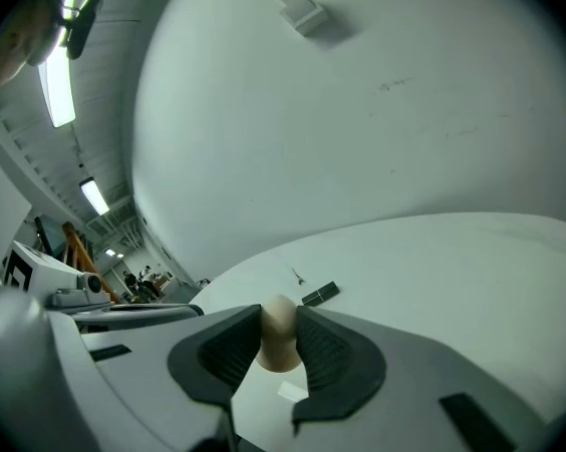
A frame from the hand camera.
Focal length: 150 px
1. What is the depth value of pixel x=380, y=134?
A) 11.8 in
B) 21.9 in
A
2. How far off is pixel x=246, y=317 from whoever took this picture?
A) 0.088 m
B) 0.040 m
A
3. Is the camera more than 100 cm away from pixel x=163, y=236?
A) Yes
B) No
A
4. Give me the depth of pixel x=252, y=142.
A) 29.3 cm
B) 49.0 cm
B
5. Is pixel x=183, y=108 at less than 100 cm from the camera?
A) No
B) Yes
B
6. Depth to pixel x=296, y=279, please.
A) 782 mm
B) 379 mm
B
